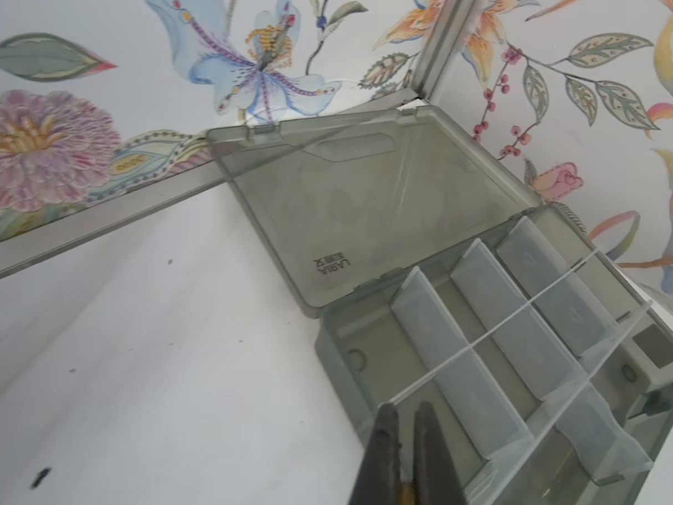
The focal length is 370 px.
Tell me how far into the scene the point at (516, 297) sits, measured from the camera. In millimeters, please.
~278 mm.
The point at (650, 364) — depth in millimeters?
~329 mm.
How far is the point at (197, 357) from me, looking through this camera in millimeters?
~260 mm.
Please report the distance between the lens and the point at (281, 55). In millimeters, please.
~368 mm.
